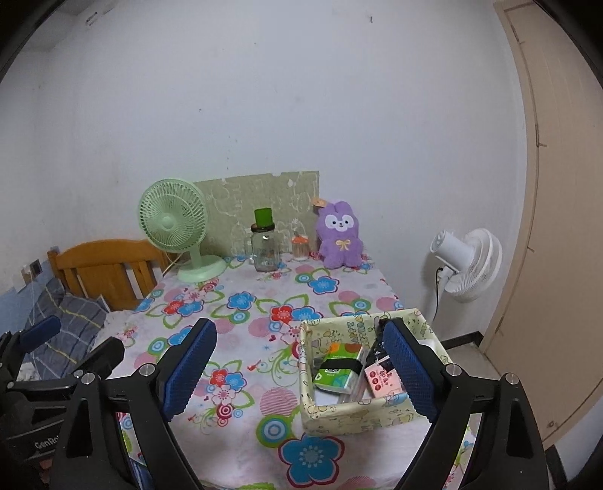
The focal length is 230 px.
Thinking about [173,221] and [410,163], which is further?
[410,163]

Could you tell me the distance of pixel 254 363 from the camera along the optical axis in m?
0.382

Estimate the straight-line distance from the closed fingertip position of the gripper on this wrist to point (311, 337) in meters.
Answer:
0.236

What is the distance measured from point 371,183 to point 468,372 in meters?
1.201

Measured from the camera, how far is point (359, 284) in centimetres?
61.1

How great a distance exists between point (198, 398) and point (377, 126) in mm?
874

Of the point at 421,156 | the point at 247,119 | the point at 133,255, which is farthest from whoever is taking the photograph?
the point at 133,255

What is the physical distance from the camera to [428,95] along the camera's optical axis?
0.600 metres

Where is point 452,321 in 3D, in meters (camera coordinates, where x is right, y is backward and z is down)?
(0.855, -1.062, 0.354)

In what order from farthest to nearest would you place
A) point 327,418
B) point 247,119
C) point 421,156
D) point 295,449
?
point 421,156
point 247,119
point 295,449
point 327,418

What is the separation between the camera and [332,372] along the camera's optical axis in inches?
11.11

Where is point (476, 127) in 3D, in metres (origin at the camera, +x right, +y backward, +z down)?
(0.733, -0.635, -0.542)

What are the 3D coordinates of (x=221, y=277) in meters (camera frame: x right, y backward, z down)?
(-0.241, -0.691, 0.058)

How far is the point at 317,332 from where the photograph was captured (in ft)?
1.129

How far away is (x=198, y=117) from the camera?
2.042 ft

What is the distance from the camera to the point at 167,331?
455mm

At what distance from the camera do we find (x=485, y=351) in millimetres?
1020

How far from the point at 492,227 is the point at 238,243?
1.135m

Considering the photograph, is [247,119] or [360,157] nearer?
[247,119]

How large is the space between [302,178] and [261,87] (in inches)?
13.78

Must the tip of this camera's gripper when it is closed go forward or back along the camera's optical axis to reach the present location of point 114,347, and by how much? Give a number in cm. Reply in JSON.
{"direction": "back", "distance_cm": 2.3}

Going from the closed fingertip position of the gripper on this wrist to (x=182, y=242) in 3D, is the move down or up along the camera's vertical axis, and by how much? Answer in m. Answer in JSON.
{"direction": "up", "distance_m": 0.079}

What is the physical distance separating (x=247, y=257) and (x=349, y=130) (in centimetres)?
56.2

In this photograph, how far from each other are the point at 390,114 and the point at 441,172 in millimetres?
294

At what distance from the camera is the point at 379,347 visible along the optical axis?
0.941 feet

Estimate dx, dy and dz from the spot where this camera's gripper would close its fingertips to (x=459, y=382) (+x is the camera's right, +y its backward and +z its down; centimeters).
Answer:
(5.7, 6.9, 0.8)

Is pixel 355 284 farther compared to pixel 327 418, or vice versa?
pixel 355 284
